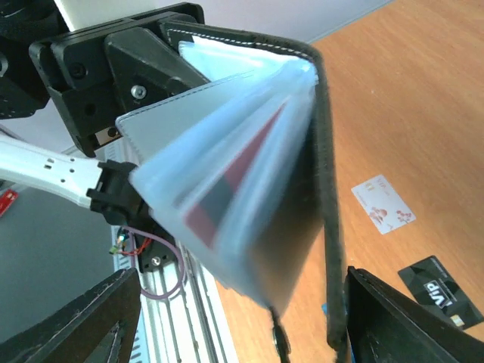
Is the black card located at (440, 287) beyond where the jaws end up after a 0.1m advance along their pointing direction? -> Yes
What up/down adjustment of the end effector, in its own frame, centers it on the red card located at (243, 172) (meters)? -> 0.037m up
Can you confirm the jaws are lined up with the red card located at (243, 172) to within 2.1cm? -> No
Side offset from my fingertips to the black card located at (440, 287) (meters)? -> 0.249m right
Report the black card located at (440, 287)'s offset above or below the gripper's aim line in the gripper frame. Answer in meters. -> 0.211m down
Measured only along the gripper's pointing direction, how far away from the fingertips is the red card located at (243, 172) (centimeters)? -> 0.5cm
